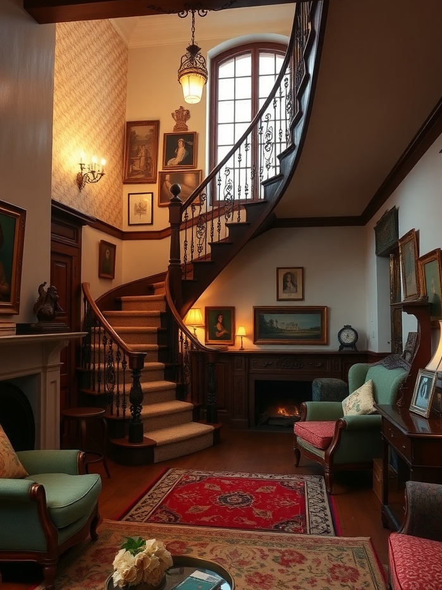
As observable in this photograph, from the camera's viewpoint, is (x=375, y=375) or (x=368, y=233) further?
(x=368, y=233)

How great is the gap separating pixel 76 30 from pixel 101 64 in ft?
2.67

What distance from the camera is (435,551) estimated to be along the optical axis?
206 centimetres

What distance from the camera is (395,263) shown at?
591cm

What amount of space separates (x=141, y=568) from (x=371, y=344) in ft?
18.3

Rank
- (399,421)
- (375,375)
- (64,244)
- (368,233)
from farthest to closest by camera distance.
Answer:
(368,233) > (64,244) > (375,375) > (399,421)

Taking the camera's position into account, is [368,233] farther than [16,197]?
Yes

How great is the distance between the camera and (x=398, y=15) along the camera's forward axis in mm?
2943

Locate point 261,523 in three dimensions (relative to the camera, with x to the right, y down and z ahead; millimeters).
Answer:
(297, 1672, 3504)

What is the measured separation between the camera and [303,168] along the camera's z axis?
541cm

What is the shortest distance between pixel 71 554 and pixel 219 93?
7565 mm

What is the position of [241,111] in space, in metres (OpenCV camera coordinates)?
(0.36, -3.17, 8.35)

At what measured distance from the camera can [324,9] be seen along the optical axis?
118 inches

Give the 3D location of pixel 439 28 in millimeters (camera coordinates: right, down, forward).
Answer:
(1358, -1654, 3012)

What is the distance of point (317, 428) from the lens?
454 centimetres

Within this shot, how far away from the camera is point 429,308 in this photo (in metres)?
3.96

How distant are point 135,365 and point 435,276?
2953 mm

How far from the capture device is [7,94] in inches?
145

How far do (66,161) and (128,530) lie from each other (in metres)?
4.50

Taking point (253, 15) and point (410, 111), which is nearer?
point (410, 111)

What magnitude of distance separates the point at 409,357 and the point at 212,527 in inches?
89.3

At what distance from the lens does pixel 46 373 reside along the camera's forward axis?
160 inches

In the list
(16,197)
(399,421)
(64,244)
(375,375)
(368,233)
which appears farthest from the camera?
(368,233)
